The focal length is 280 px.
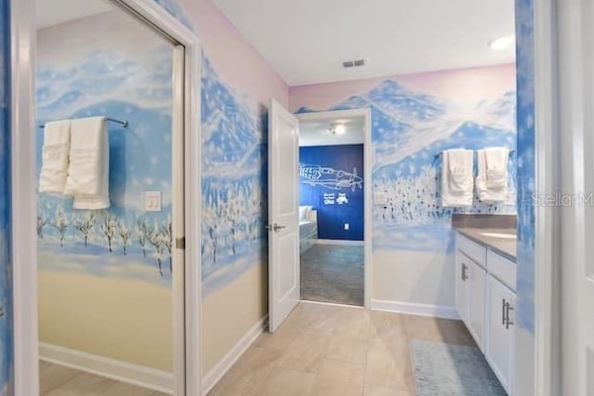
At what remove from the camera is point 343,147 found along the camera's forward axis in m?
6.46

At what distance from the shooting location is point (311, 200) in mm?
6738

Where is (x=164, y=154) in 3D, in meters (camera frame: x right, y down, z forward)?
(-0.81, -0.26, 1.72)

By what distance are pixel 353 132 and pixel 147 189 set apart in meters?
4.29

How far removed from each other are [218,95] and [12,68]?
44.6 inches

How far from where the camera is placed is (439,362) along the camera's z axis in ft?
6.41

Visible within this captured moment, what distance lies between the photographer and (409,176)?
2.82 meters

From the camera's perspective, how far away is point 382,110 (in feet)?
9.42

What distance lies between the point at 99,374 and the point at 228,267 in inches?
42.1

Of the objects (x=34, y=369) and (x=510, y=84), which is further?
(x=510, y=84)

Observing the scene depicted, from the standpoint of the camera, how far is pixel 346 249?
5.89 m

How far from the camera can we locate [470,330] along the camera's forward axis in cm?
219

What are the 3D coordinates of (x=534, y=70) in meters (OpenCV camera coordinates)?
(0.85, -0.45, 1.00)

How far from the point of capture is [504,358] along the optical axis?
1556 millimetres

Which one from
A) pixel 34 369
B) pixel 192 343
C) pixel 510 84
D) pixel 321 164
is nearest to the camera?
pixel 34 369

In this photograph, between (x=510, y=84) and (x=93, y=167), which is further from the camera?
(x=510, y=84)

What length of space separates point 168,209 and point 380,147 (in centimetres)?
210

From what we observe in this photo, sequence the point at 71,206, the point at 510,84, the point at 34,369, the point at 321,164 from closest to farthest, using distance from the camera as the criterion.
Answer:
1. the point at 34,369
2. the point at 71,206
3. the point at 510,84
4. the point at 321,164

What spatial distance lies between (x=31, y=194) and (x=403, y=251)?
282 centimetres

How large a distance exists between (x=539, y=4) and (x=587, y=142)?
51cm

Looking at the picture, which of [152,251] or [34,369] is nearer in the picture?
[34,369]

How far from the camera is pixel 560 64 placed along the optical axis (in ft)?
3.00

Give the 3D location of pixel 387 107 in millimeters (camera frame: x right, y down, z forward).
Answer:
(922, -923, 2855)
